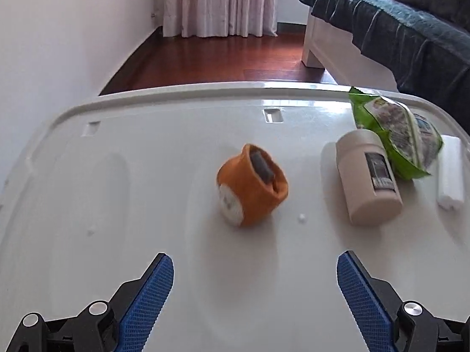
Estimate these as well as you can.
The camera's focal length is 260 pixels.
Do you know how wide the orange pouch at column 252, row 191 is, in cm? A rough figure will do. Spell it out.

six centimetres

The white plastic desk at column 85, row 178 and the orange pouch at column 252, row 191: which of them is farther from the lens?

the white plastic desk

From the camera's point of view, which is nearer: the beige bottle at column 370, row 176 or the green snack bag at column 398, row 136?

the beige bottle

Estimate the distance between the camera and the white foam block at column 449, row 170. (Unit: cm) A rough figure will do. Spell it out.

twenty-three centimetres

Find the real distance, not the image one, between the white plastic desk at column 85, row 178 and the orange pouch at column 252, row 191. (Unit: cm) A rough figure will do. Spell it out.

seventeen centimetres

